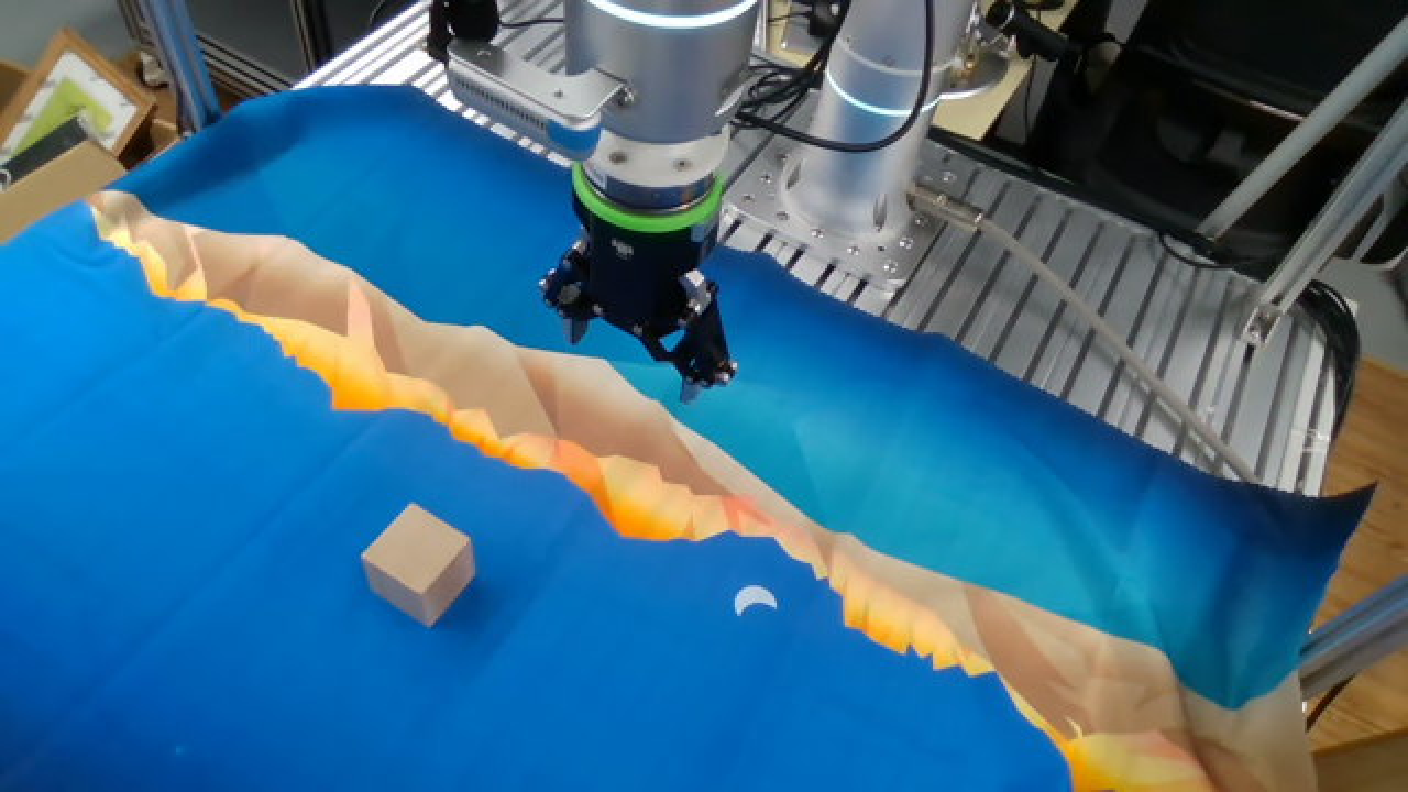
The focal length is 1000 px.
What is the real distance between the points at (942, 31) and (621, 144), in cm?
55.0
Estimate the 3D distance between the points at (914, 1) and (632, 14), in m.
0.551
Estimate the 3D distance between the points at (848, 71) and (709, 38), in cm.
57.2
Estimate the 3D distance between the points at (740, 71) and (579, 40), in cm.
8.2
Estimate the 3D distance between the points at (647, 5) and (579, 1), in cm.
4.0
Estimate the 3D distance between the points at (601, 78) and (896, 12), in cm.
53.7
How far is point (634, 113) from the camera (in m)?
0.504
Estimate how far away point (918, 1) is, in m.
0.923
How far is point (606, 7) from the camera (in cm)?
46.3
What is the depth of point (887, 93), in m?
1.001
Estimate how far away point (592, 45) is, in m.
0.485
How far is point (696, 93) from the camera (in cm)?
49.8
